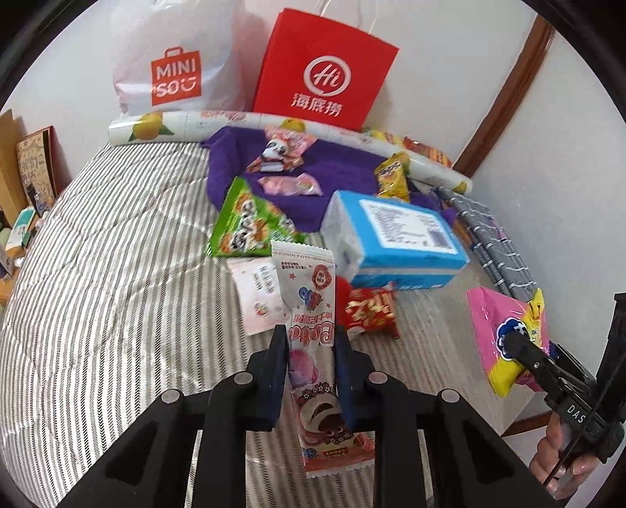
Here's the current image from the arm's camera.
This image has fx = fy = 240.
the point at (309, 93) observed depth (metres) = 0.358
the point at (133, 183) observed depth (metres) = 0.242
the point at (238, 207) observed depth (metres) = 0.196
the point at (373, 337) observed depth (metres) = 0.204
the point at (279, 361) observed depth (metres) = 0.088
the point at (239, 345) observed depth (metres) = 0.165
